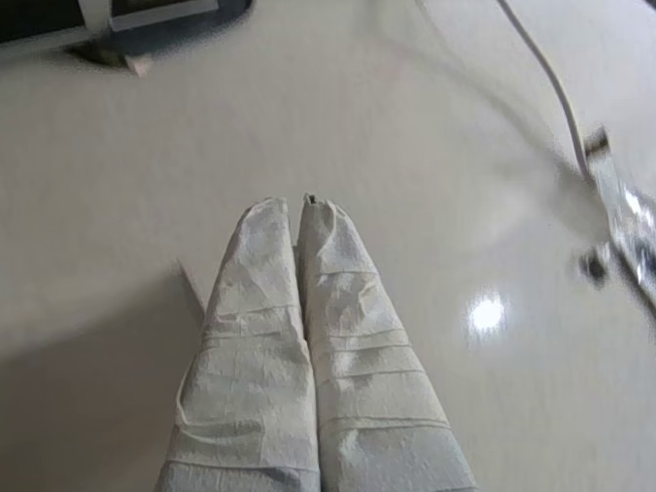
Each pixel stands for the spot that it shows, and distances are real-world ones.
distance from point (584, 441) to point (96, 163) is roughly 0.40m
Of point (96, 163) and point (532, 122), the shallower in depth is point (96, 163).
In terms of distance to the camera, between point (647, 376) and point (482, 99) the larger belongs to point (482, 99).
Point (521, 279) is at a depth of 0.50m.
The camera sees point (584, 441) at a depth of 0.44m.
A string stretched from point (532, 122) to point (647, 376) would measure 0.24m.
